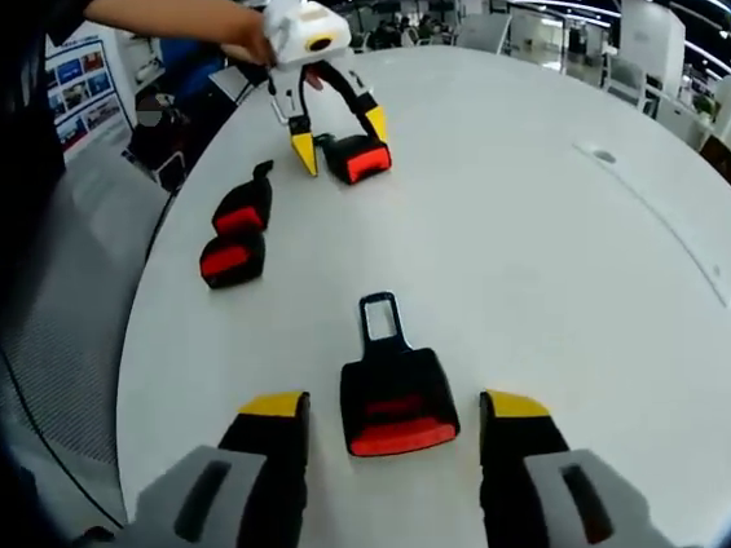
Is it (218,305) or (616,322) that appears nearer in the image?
(616,322)

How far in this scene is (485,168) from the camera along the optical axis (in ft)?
0.784

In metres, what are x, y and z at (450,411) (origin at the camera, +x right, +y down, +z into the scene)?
(0.034, 0.056, 0.097)

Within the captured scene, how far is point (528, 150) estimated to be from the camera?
254 millimetres

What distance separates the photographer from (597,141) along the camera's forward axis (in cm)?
26.1

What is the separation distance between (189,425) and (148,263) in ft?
0.769

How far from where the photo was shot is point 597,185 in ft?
0.656

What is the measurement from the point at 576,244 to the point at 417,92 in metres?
0.447

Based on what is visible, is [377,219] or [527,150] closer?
[377,219]

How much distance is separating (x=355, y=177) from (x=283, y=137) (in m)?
0.239

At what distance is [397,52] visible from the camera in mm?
1050

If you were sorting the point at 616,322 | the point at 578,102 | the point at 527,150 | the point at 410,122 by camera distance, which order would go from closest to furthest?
the point at 616,322 < the point at 527,150 < the point at 410,122 < the point at 578,102

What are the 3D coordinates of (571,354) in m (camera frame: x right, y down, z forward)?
(0.116, 0.047, 0.118)

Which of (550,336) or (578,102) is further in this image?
(578,102)

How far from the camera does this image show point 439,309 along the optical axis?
0.157 meters

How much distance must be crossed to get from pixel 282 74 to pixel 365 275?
228 mm

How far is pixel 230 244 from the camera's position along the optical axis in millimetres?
187

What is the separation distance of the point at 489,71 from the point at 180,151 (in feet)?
5.662

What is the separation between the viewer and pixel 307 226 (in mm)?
229

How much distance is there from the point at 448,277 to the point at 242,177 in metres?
0.304

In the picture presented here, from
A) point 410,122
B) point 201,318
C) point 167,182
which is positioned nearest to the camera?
point 201,318

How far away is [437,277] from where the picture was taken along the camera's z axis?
0.563 ft

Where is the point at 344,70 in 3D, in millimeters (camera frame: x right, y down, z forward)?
(-26, -219, 235)
